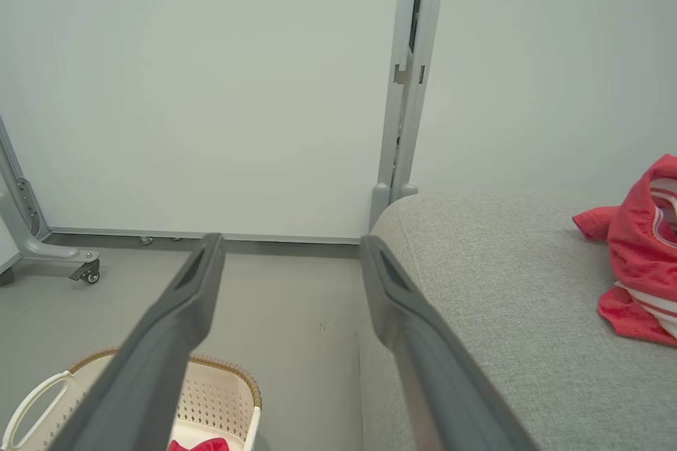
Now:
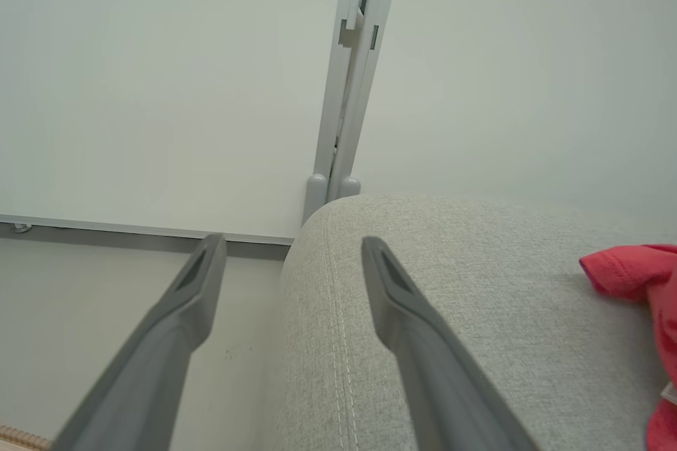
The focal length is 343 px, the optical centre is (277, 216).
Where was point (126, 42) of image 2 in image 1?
[234, 96]
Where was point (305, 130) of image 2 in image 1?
[370, 149]
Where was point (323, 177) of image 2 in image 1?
[386, 185]
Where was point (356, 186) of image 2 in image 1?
[414, 191]
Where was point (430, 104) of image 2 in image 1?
[472, 121]
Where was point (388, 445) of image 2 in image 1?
[450, 311]
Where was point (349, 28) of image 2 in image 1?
[401, 69]
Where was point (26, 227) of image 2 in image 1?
[149, 240]
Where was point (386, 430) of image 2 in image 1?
[448, 306]
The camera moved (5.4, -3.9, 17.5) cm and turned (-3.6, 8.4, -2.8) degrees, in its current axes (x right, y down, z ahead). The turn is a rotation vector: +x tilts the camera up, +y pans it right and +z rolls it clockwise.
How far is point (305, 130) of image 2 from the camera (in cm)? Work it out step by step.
In image 1: (370, 149)
Lens distortion: small
With the camera's turn undone = (370, 149) rotated by (3.6, -8.4, 2.8) degrees = (322, 132)
Disparity in x = 322 - 305 = 17 px
Pixels from centre = 322 - 277 = 45 px
Depth = (focal length · move right - pixels from centre · move ahead) / disparity = (343 · 5.4 - 45 · 17.5) / 17 = (1852.2 - 787.5) / 17 = 1064.7 / 17 = 62.6 cm
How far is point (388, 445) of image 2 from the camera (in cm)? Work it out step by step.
In image 1: (450, 311)
Lens distortion: small
With the camera's turn undone = (450, 311) rotated by (3.6, -8.4, 2.8) degrees = (385, 290)
Disparity in y = 290 - 445 = -155 px
Pixels from centre = 290 - 216 = 74 px
Depth = (focal length · move down - pixels from centre · move ahead) / disparity = (343 · (-3.9) - 74 · 17.5) / (-155) = (-1337.7 - 1295) / (-155) = -2632.7 / (-155) = 17.0 cm
